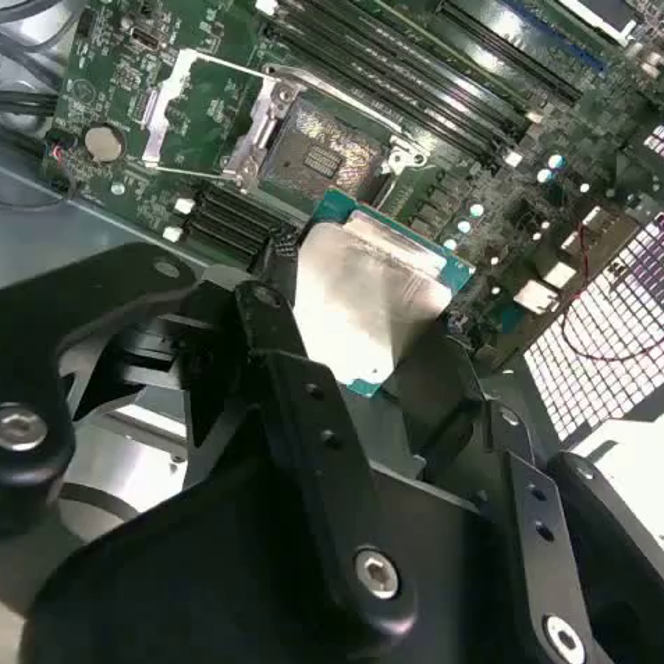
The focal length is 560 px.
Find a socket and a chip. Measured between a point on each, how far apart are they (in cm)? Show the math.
Socket: pixel (309, 148), depth: about 30.9 cm
Chip: pixel (366, 299), depth: about 14.8 cm
Offset across the image: about 9.6 cm
Depth offset = 30.9 - 14.8 = 16.1 cm
Total distance = sqrt(offset across the image^2 + depth offset^2) = sqrt(9.6^2 + 16.1^2) = 18.7 cm
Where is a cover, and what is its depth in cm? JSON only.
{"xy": [201, 113], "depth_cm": 30.2}
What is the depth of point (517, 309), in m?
0.358
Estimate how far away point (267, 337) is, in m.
0.099
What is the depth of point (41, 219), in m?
0.302
